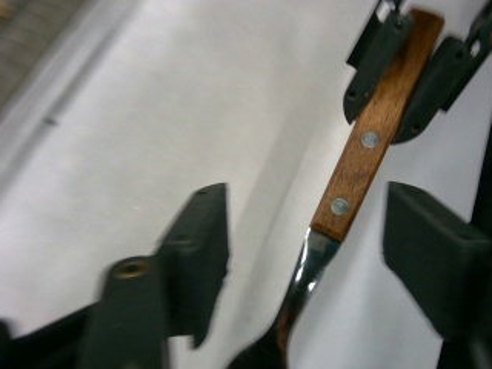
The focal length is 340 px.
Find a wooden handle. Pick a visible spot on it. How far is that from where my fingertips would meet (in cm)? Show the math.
Where the fingertips would meet: at (308, 207), depth ≈ 11.4 cm
Wooden handle: at (380, 117), depth ≈ 12.2 cm
Ahead = object depth − fingertip depth = 12.2 − 11.4 = 0.8 cm
Right of the fingertips ≈ 2.7 cm
Down from the fingertips ≈ -3.2 cm
Distance = √(ahead² + right² + down²) = √(0.8² + 2.7² + (-3.2)²) = 4.3 cm
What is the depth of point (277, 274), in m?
0.16
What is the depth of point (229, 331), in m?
0.15
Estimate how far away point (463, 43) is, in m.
0.11
